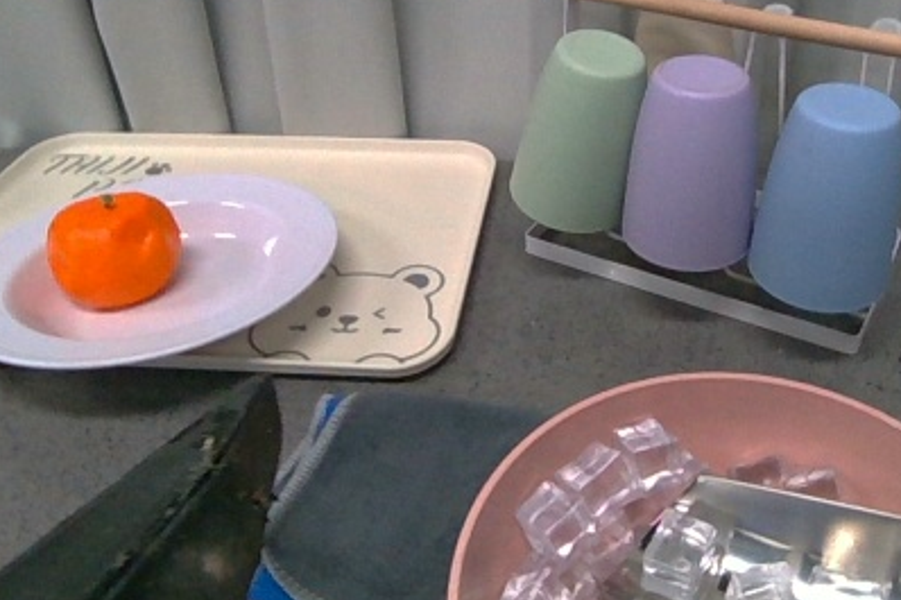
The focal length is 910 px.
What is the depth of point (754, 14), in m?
0.532
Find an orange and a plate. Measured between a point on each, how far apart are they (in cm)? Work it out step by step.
Orange: at (114, 245), depth ≈ 53.4 cm
Plate: at (261, 238), depth ≈ 62.2 cm
Difference in the image plane ≈ 5.9 cm
Depth difference = 62.2 − 53.4 = 8.8 cm
Total distance = √(difference in the image plane² + depth difference²) = √(5.9² + 8.8²) = 10.6 cm
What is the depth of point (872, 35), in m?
0.501
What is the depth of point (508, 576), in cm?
32.9
